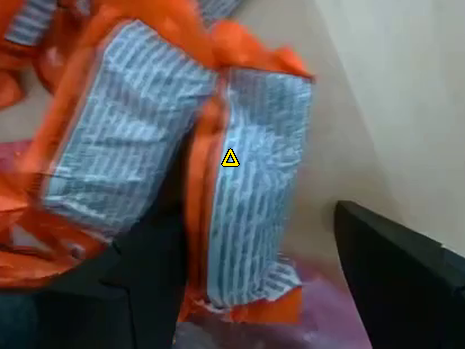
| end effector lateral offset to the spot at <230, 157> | 0.01 metres left |
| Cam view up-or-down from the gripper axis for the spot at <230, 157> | Up |
